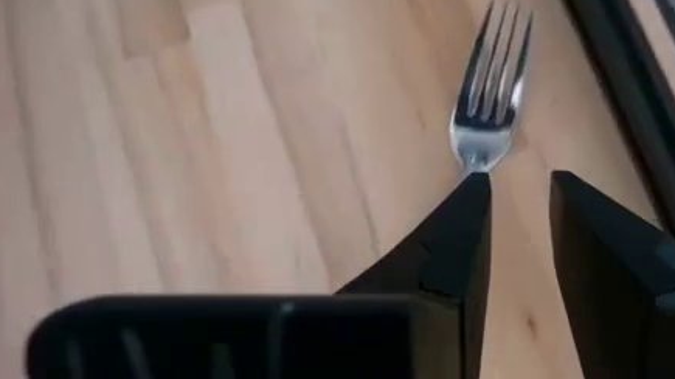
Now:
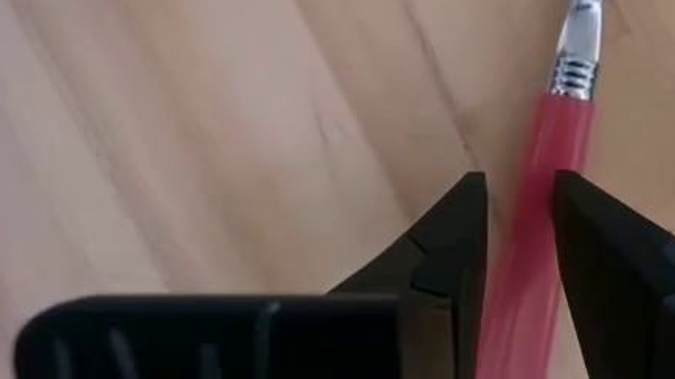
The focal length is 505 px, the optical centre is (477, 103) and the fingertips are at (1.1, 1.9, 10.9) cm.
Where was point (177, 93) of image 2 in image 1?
[212, 227]
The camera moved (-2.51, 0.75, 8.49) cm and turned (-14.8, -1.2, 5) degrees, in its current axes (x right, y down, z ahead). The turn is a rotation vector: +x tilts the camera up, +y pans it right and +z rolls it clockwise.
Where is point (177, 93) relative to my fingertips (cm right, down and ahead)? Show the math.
Match in image 1: (212, 227)
Lens distortion: small
With the camera's turn undone = (212, 227) rotated by (14.8, 1.2, -5) degrees = (240, 115)
Parallax in x = 240 - 177 = 63 px
Pixels from centre = 240 - 477 = -237 px
Depth = (focal length * move right - pixels from centre * move ahead) / parallax = (505 * (-2.51) - (-237) * 8.49) / 63 = (-1267.55 - (-2012.13)) / 63 = 744.58 / 63 = 11.8 cm
Right of the camera = (x - centre x) * depth / focal length = (177 - 477) * 11.8 / 505 = -7.0 cm
Down from the camera = (y - centre y) * depth / focal length = (93 - 103) * 11.8 / 505 = -0.2 cm
Offset = (right, down, depth) - fingertips = (-7.0, -0.2, 11.8) - (1.1, 1.9, 10.9) = (-8.1, -2.1, 0.9) cm
If I closed now, would that point be between the fingertips? no
